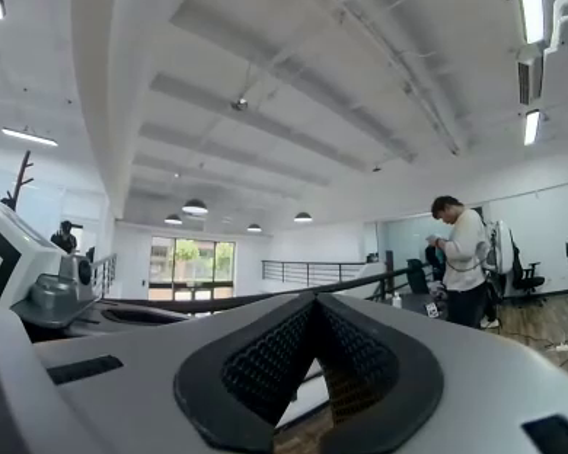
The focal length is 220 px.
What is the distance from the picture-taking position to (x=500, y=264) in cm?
119.9

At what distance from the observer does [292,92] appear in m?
2.855

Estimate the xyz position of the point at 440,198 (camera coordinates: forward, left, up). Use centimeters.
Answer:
(164.1, -138.8, 20.9)

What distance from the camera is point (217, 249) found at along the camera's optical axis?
6.638 meters

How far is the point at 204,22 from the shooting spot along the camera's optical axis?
172.2 centimetres

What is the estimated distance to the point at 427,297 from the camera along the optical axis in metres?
2.093

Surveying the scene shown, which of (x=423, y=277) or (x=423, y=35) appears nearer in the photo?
(x=423, y=35)

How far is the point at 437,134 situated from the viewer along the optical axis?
3278mm

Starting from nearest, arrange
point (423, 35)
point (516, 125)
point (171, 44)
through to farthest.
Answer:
1. point (423, 35)
2. point (171, 44)
3. point (516, 125)

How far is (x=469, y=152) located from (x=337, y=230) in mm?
3901

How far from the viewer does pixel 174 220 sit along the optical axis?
244.92 inches

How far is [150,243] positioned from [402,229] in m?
7.232

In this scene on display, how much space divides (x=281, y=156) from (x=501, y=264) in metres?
4.656

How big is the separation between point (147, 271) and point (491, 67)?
8855 mm

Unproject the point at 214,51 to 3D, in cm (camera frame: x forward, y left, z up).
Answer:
(212.8, 93.4, 208.1)

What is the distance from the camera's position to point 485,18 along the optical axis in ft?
3.202

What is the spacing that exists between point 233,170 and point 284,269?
3.050 m

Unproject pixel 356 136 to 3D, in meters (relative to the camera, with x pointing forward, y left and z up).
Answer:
(4.017, -1.453, 1.839)

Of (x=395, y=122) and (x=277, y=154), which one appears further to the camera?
(x=277, y=154)

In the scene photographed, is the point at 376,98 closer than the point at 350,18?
No

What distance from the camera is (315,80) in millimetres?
2626

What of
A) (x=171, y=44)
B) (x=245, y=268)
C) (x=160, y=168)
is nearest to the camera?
(x=171, y=44)

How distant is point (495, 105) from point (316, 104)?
311.7 centimetres
